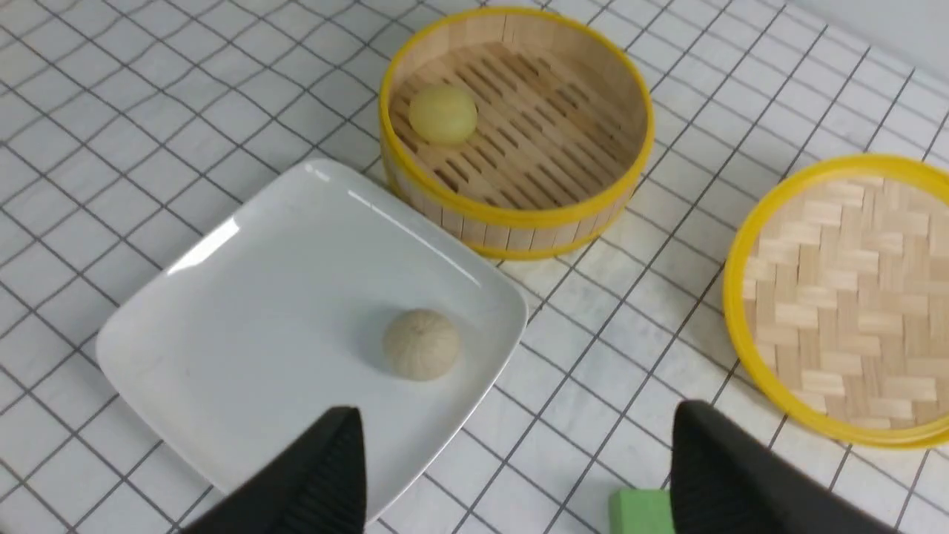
Input: If held right in front of the wrist camera, which would block less of the view, the yellow bun at (442, 110) or the plate at (239, 347)?
Output: the yellow bun
Input: Where, right or left, would the plate at (239, 347) be in a left-right mirrored copy of the picture?
Output: right
